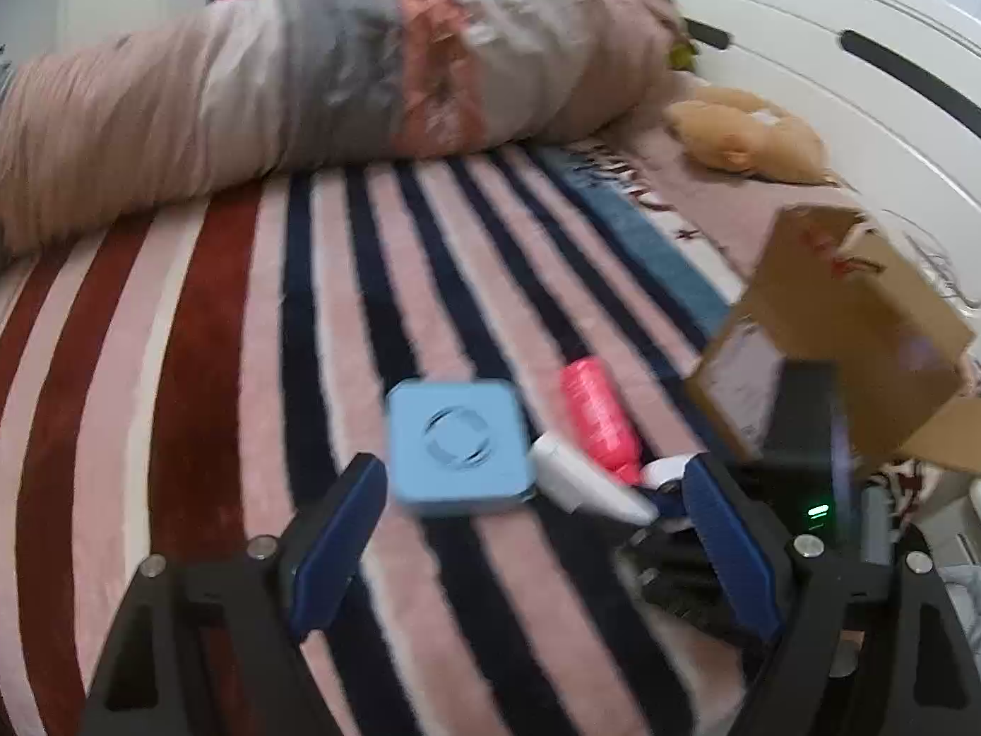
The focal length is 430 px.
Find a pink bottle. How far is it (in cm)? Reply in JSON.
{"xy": [598, 422], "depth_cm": 27.5}
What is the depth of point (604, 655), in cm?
18.9
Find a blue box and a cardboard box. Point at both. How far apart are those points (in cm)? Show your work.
Blue box: pixel (460, 443), depth ≈ 24.1 cm
Cardboard box: pixel (849, 342), depth ≈ 19.6 cm
Offset in the image plane ≈ 22.5 cm
Depth offset = 24.1 - 19.6 = 4.5 cm
Total distance = √(offset in the image plane² + depth offset²) = √(22.5² + 4.5²) = 22.9 cm
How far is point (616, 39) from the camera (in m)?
0.50
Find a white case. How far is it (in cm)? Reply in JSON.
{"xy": [587, 486], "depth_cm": 24.1}
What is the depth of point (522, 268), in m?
0.41
